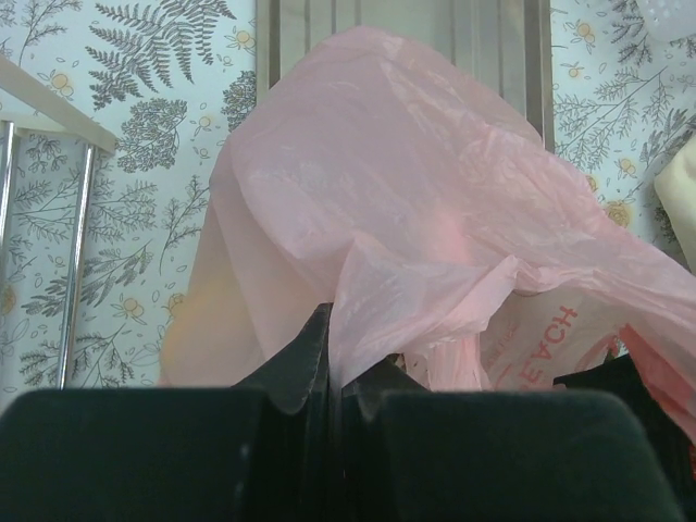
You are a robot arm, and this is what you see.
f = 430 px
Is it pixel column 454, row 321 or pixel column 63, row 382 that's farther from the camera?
pixel column 63, row 382

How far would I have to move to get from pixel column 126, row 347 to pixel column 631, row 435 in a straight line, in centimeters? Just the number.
37.5

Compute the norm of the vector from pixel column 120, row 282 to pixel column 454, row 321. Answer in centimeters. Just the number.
31.0

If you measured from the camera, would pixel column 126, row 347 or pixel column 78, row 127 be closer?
pixel column 78, row 127

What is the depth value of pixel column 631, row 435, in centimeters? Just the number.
3.2

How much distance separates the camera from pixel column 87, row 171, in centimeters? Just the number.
32.3

